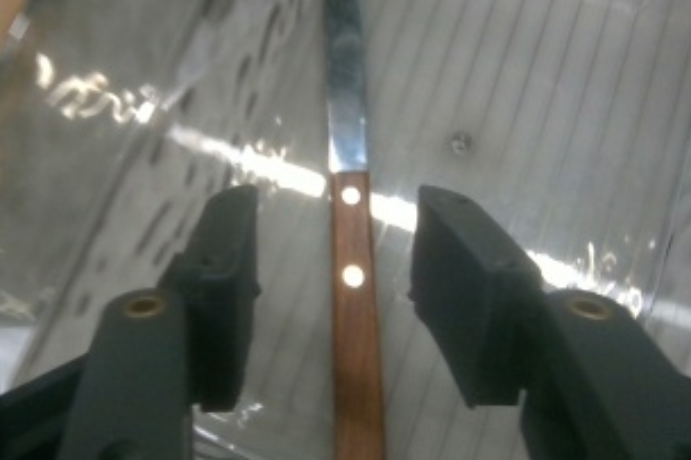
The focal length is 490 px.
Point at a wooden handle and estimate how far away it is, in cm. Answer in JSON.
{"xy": [361, 422], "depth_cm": 15.7}
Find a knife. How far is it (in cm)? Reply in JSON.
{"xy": [356, 365], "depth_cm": 16.1}
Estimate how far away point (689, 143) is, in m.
0.17
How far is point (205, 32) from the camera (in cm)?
12.4
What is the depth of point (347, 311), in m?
0.17
